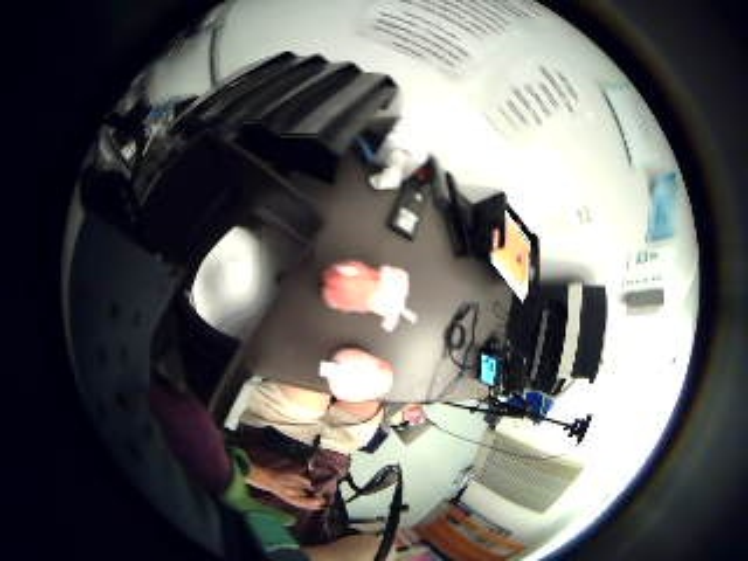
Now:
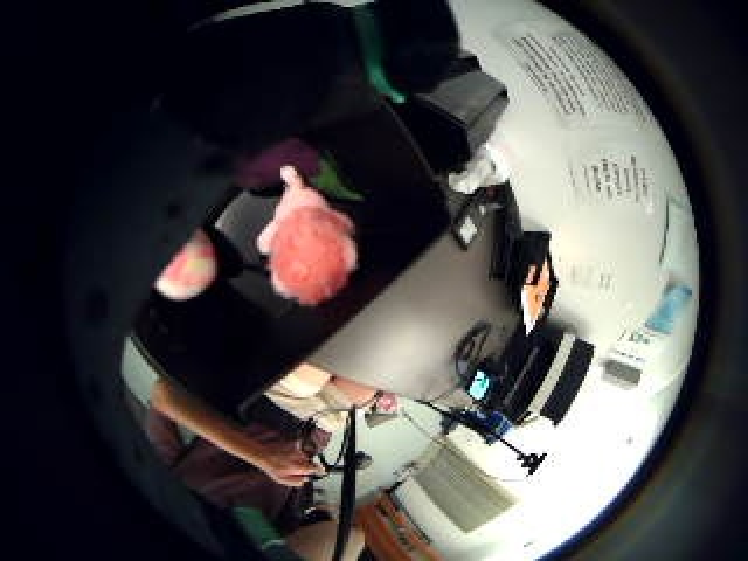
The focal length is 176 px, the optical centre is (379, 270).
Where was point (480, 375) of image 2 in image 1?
[484, 358]
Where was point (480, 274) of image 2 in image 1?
[443, 258]
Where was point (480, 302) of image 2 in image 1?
[457, 286]
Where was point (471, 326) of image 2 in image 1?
[453, 312]
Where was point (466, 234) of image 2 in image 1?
[407, 226]
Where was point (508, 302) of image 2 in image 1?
[491, 276]
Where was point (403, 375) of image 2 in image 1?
[398, 381]
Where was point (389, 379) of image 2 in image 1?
[386, 389]
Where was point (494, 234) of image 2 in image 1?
[442, 214]
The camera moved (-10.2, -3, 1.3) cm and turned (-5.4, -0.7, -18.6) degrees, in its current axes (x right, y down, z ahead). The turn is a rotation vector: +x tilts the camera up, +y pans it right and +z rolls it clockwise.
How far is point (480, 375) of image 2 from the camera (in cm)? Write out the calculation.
Same point in image 1: (484, 358)
Lens distortion: too large to triangulate
Depth by eye ≈ 53.8 cm
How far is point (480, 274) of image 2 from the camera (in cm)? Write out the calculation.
Same point in image 1: (443, 258)
Lens distortion: too large to triangulate
Depth by eye ≈ 48.5 cm
